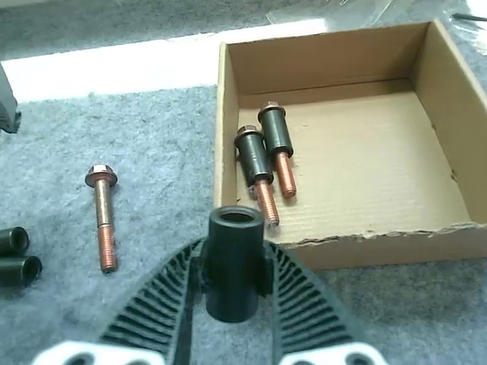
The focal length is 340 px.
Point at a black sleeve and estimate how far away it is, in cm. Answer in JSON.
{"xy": [237, 229], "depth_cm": 10.8}
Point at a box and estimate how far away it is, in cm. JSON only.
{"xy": [335, 46], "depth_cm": 24.9}
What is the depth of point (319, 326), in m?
0.086
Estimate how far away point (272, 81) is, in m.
0.274
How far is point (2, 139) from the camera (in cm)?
28.5
